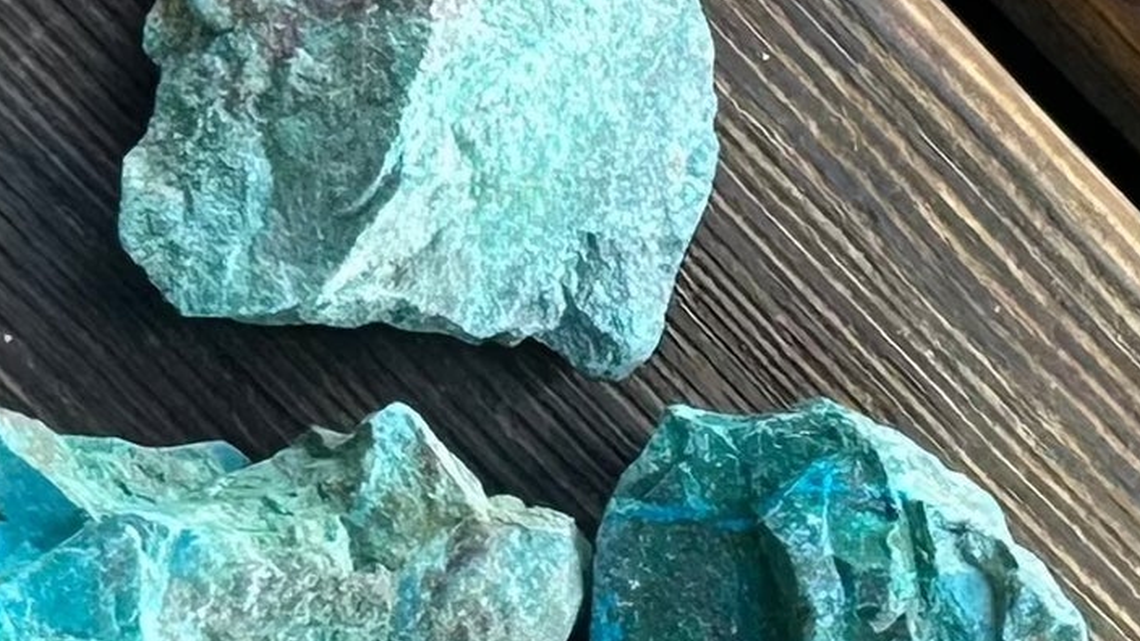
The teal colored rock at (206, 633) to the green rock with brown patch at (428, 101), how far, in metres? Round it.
about 0.03 metres
